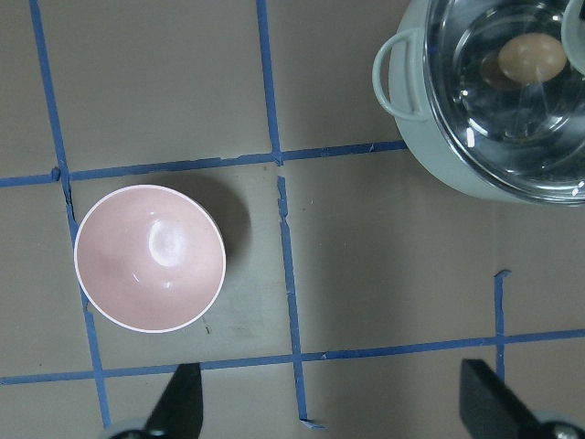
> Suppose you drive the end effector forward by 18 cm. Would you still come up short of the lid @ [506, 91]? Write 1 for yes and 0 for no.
1
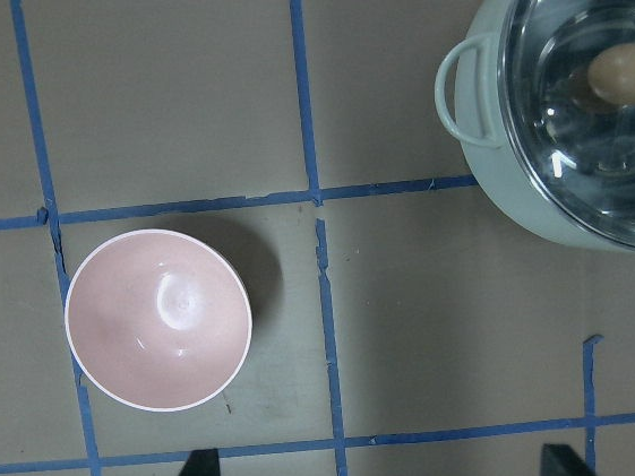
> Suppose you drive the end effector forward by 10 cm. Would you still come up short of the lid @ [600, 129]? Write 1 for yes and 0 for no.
1
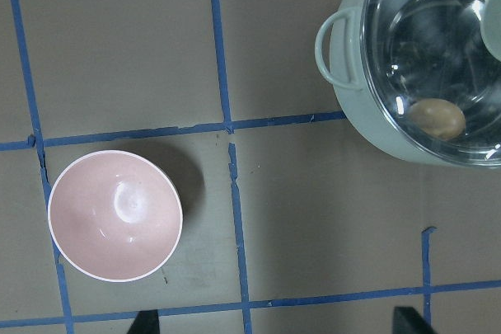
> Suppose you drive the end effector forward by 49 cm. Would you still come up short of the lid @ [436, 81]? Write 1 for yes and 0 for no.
0
